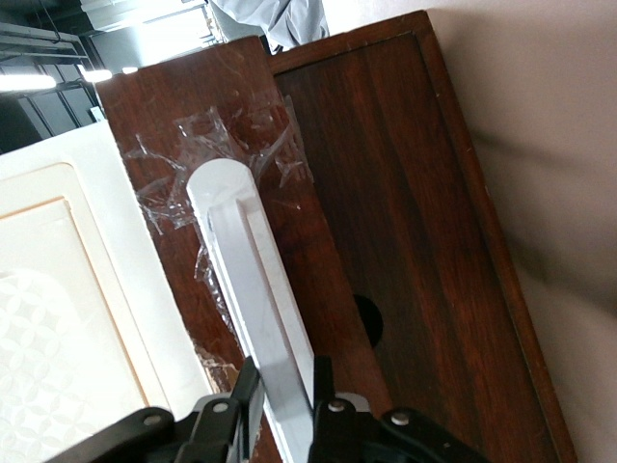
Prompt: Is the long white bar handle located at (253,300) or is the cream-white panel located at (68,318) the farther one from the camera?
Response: The cream-white panel.

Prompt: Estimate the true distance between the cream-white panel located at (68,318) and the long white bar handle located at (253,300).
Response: Approx. 15.3 centimetres.

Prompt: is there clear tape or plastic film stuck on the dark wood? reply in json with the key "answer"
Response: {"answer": "yes"}

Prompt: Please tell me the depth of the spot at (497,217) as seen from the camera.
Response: Approx. 24.4 centimetres.

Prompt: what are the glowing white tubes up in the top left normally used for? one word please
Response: lighting

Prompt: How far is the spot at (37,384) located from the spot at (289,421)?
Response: Approx. 18.2 centimetres.

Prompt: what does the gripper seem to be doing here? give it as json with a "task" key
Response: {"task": "gripping the long white bar in front of the dark wood furniture"}

